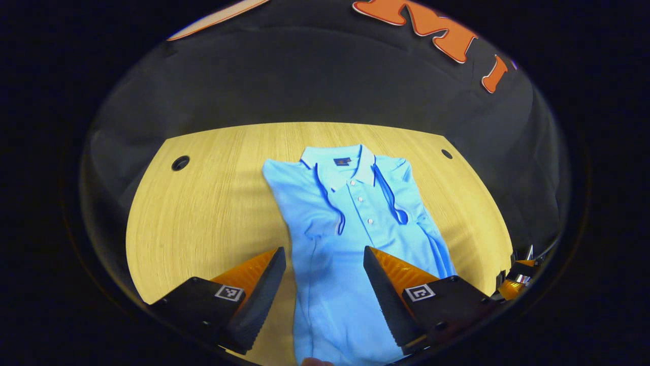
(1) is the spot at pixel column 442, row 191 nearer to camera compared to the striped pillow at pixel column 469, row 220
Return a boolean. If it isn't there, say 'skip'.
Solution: skip
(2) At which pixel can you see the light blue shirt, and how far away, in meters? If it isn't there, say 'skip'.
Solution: column 351, row 239, 0.24 m
